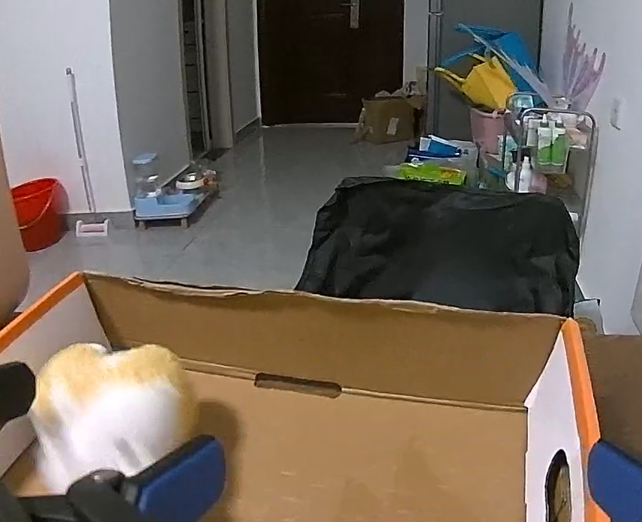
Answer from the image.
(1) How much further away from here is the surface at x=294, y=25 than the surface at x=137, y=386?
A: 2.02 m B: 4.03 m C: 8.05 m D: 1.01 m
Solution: B
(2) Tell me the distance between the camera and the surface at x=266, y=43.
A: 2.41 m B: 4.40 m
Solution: B
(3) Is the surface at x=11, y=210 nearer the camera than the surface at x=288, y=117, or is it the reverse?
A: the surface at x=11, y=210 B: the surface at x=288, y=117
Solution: A
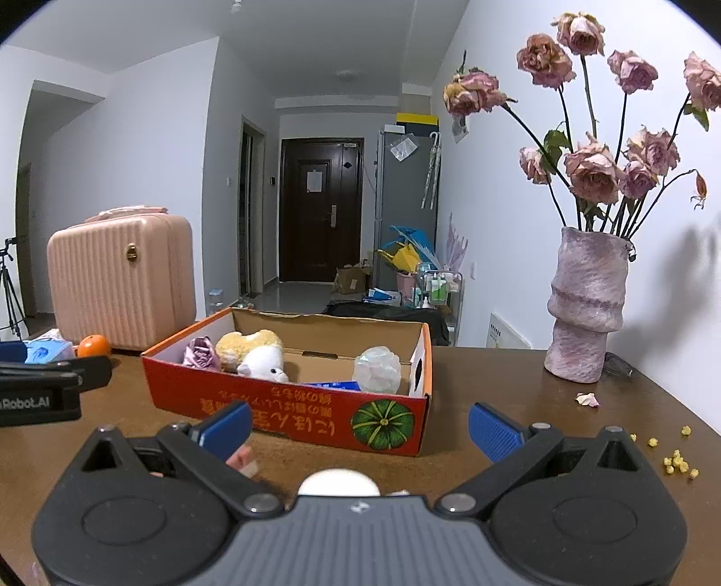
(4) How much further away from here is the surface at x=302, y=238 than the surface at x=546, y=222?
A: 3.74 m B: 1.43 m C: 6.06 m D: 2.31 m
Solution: A
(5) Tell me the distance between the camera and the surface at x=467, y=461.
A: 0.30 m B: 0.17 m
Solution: A
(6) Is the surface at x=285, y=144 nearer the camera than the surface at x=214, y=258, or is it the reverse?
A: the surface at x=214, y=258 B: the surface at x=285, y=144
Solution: A
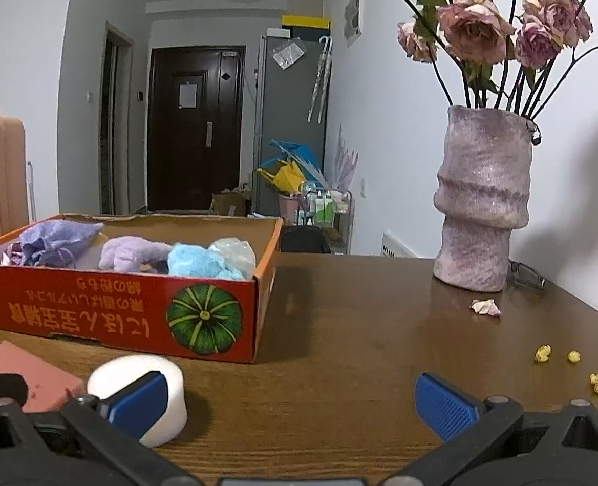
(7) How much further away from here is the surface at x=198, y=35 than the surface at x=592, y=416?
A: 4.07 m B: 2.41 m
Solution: A
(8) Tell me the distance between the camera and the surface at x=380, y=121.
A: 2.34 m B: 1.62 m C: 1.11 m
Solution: B
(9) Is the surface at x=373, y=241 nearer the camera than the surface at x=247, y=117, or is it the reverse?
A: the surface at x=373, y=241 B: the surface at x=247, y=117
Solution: A
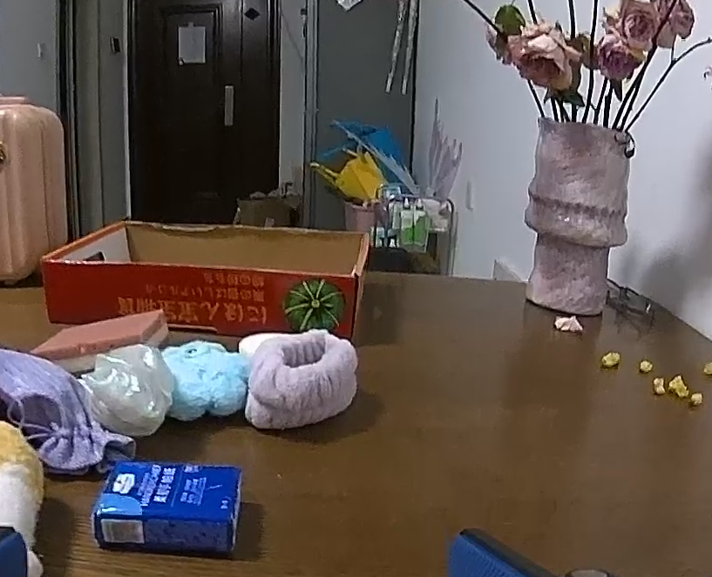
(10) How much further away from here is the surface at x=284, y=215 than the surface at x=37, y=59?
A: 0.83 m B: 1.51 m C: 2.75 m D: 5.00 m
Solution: B
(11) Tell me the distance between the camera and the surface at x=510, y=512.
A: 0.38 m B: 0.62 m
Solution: A
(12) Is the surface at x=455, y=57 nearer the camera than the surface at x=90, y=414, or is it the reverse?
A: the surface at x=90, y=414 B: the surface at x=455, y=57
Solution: A
